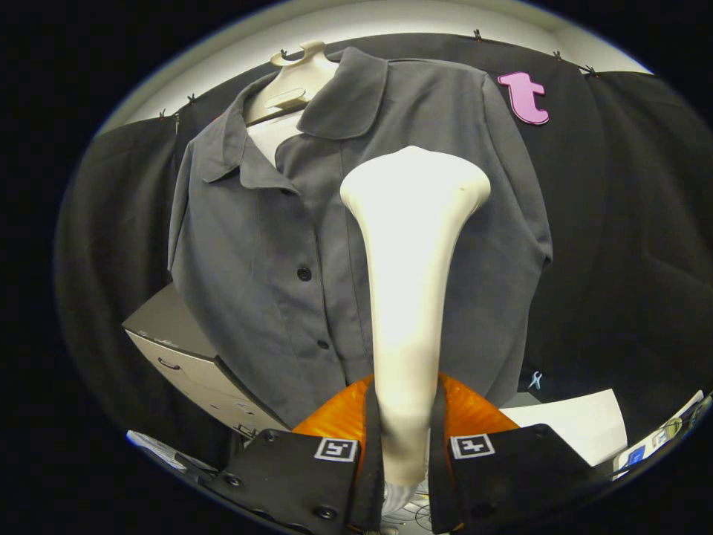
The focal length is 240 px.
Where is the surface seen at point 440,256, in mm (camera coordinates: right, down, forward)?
(38, -6, 108)

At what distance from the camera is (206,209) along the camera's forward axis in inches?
10.38

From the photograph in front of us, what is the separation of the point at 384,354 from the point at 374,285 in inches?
1.47

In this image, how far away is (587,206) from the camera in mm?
601

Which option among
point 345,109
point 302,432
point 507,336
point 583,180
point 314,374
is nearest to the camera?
point 302,432

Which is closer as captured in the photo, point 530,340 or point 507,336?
point 507,336

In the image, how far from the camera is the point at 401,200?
0.111 meters

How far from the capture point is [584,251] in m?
0.662

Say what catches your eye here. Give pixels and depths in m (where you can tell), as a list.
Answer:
- cream garment steamer (410, 261): 0.107 m
- pale mannequin form (298, 78)
- grey drawer cabinet (183, 349)
- grey buttoned shirt (272, 253): 0.254 m

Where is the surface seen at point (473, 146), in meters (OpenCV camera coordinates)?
(0.099, -0.129, 0.177)

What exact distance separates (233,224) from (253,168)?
0.268 ft

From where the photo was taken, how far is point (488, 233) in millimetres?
191

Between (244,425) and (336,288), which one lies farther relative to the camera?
(244,425)

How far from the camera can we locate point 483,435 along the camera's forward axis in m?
0.056

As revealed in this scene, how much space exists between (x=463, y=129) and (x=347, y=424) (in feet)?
0.850

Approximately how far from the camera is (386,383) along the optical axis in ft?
0.336

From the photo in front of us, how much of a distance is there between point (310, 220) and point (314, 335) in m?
0.155

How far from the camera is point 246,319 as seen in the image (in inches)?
11.91
